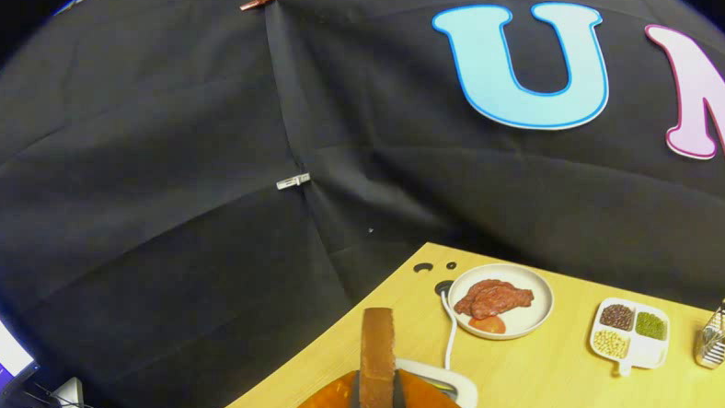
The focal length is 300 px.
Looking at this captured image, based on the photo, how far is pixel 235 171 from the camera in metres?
0.733

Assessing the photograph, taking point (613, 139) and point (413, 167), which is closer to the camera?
point (613, 139)

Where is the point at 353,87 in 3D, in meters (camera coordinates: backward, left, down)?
(-0.744, 0.027, -0.353)

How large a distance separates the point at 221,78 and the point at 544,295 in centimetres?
95.9

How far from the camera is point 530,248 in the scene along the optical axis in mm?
622

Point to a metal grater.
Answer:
[719, 333]

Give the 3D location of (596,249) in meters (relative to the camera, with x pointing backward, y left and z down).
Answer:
(-0.502, -0.502, 0.085)

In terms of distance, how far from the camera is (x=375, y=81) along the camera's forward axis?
0.694m

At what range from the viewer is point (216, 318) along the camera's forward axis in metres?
0.676

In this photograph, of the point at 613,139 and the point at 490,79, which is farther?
the point at 490,79

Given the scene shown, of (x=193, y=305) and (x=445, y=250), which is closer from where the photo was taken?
(x=193, y=305)

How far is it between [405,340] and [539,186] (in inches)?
17.65

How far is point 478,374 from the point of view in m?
0.370

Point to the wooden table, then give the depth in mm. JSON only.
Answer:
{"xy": [567, 391], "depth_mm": 278}

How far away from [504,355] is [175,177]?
0.802 metres

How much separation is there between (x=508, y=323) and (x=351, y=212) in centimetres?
59.0

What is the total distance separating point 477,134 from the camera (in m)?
0.601

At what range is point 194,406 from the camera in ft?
1.875

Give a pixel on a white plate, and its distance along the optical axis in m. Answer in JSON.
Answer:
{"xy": [535, 318], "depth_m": 0.450}

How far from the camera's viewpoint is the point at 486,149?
603mm
